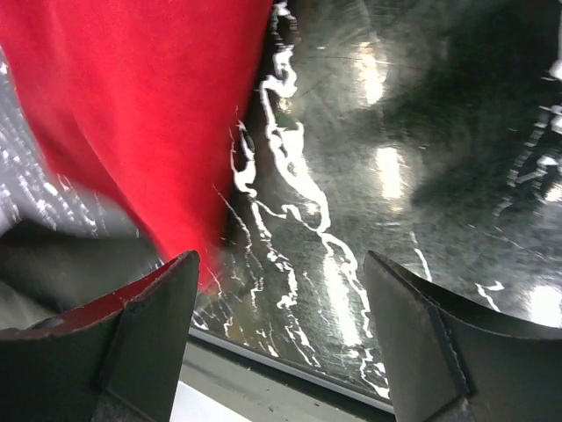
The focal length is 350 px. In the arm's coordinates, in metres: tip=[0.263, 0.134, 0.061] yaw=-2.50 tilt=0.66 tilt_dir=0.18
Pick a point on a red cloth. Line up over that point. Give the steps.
Red cloth: at (132, 87)
Where the gripper would land: (335, 206)
Offset right in the image ≈ -0.111 m
Offset up in the image ≈ 0.054 m
Image right, in the arm's axes = (cos(yaw), sin(yaw)) = (cos(-2.50), sin(-2.50)) = (-0.801, -0.598)
Image up, in the arm's axes = (-sin(yaw), cos(yaw)) = (0.598, -0.801)
Move = offset right × image right + offset up × image up = -0.111 × (-0.801, -0.598) + 0.054 × (0.598, -0.801) = (0.121, 0.023) m
New position = tip + move = (0.263, 0.134) + (0.121, 0.023) = (0.384, 0.157) m
Length of the move = √(0.121² + 0.023²) = 0.123 m
Lined up already (within 0.02 m)? 0.123 ≥ 0.02, so no
